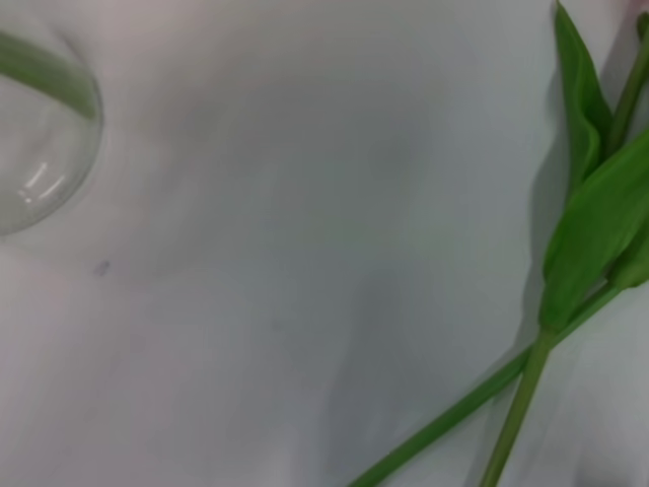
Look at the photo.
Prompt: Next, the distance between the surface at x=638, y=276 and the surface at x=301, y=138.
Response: 0.117 m

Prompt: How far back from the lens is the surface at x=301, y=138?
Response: 0.213 m

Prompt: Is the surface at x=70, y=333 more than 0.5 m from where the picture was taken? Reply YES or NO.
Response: NO

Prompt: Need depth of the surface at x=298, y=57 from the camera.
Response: 0.213 m

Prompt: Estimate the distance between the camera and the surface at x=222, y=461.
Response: 0.211 m

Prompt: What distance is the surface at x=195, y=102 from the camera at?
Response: 0.212 m

